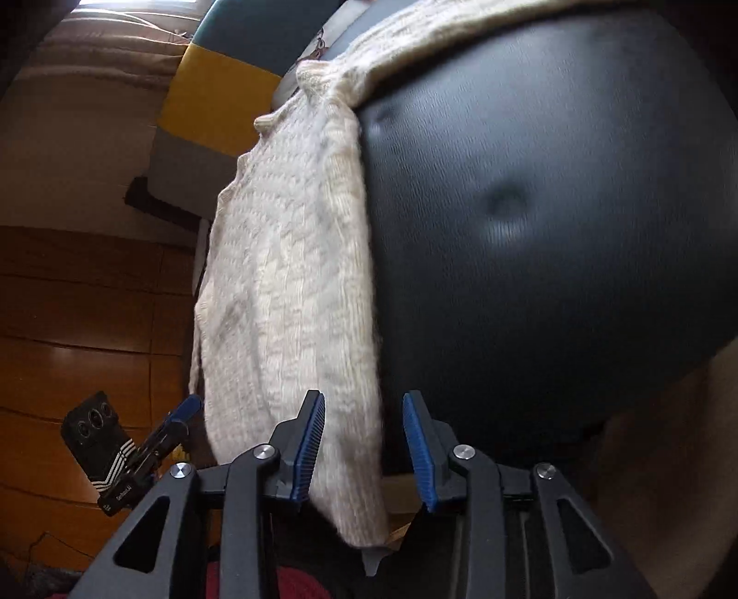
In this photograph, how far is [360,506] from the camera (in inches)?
5.06

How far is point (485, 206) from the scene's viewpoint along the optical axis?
0.366ft

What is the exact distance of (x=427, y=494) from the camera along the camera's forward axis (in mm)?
67

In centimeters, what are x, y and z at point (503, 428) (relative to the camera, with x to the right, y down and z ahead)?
(5.6, 4.2, 9.7)

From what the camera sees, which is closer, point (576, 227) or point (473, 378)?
point (576, 227)

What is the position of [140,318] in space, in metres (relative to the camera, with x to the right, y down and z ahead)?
(-1.174, -0.013, 1.159)

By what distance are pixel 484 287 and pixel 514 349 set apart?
0.095 ft

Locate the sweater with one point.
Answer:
[286, 286]

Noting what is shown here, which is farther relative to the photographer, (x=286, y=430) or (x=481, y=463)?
(x=286, y=430)

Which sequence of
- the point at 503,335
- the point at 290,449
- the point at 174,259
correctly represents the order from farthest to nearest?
the point at 174,259
the point at 503,335
the point at 290,449

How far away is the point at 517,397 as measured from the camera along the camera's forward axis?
0.095 m

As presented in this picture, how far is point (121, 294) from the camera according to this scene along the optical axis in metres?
1.126

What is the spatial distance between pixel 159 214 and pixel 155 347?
67.9cm

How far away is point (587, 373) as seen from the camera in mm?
75

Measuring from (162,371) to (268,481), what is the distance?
1.466m

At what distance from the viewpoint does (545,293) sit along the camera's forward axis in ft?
0.295

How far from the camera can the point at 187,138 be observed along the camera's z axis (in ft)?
2.527

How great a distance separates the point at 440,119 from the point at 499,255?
9.6 cm
